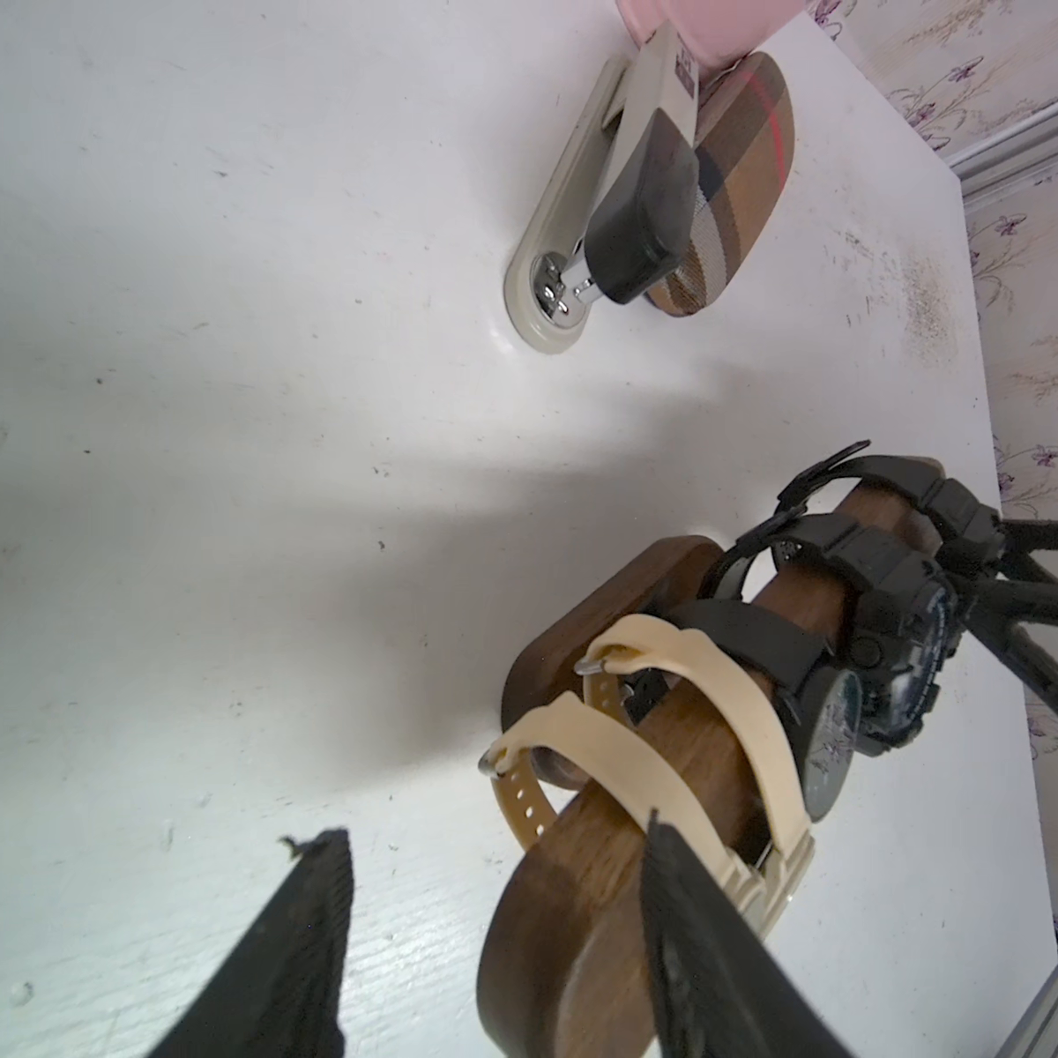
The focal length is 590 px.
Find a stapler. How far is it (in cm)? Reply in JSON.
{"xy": [602, 244], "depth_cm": 19.5}
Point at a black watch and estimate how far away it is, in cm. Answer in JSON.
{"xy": [820, 689], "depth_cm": 15.3}
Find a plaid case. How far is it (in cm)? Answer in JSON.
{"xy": [743, 130], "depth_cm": 27.1}
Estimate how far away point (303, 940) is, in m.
0.072
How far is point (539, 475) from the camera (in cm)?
22.7
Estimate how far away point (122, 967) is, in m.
0.137
